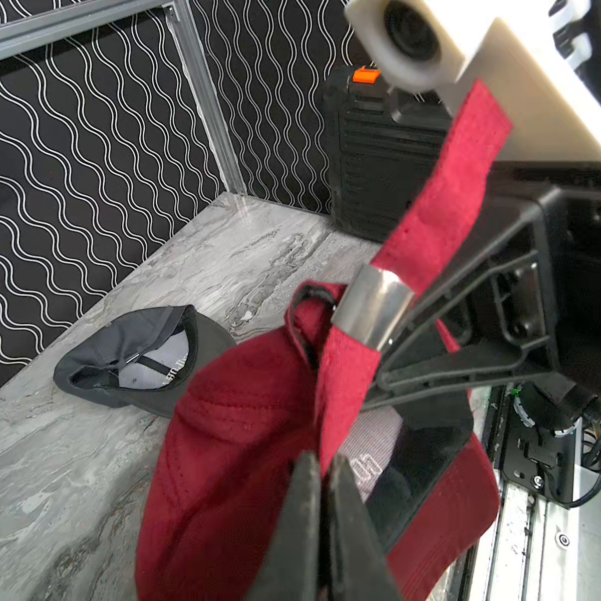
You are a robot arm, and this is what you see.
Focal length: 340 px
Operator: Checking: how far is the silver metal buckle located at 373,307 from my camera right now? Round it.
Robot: roughly 9 centimetres
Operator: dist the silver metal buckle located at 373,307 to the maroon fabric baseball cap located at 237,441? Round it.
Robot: roughly 8 centimetres
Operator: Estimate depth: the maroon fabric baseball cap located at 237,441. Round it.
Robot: roughly 13 centimetres
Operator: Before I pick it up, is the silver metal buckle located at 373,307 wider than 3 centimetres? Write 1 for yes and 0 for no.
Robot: 0
